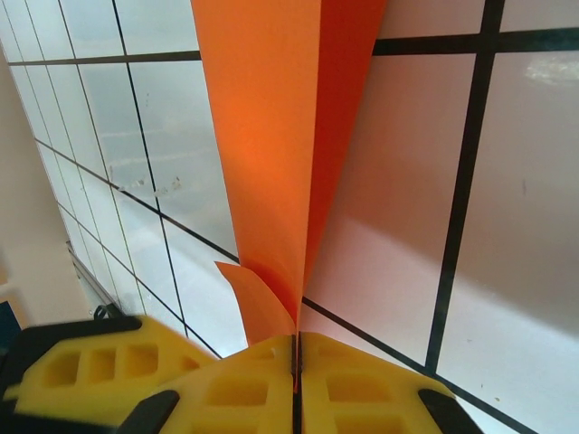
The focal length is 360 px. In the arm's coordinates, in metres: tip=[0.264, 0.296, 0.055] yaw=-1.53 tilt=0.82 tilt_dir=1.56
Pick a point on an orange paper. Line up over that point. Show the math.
Orange paper: at (286, 62)
Where the gripper would land: (390, 286)
Offset right in the picture ≈ -0.035 m
Offset up in the picture ≈ 0.069 m
Picture right, in the arm's axes = (cos(yaw), sin(yaw)) = (cos(-1.53), sin(-1.53)) = (0.041, -0.999)
Picture up, in the arm's axes = (-sin(yaw), cos(yaw)) = (0.999, 0.041)
Move = offset right × picture right + offset up × picture up = -0.035 × (0.041, -0.999) + 0.069 × (0.999, 0.041) = (0.067, 0.038) m
Target = tip + move = (0.264, 0.296) + (0.067, 0.038) = (0.331, 0.334) m
Distance to move = √(0.067² + 0.038²) = 0.077 m
Lined up before moving (within 0.02 m)? 0.077 ≥ 0.02, so no
